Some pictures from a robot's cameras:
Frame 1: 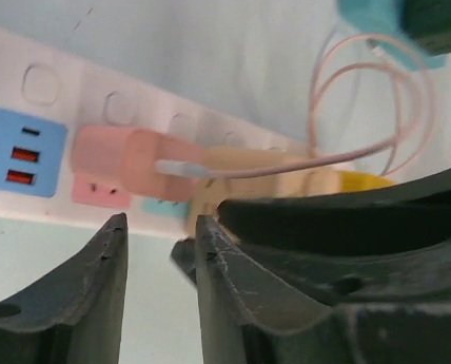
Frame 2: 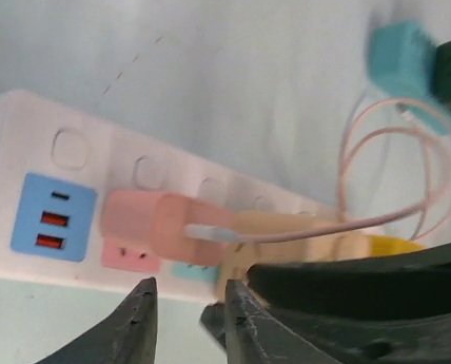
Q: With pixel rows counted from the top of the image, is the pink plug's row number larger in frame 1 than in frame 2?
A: No
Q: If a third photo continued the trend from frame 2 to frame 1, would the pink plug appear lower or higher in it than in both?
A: Higher
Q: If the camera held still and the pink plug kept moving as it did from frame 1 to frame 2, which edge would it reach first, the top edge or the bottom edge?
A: The bottom edge
